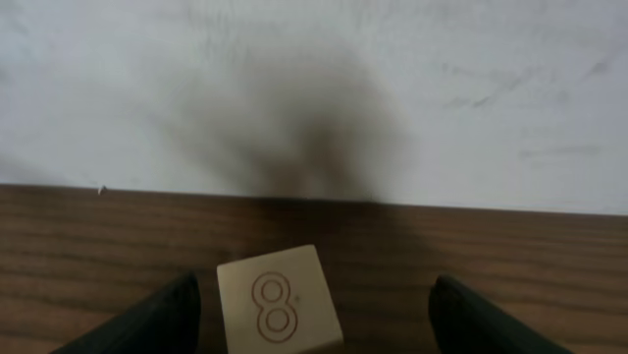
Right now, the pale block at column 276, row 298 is 1.2 centimeters from the gripper tips.
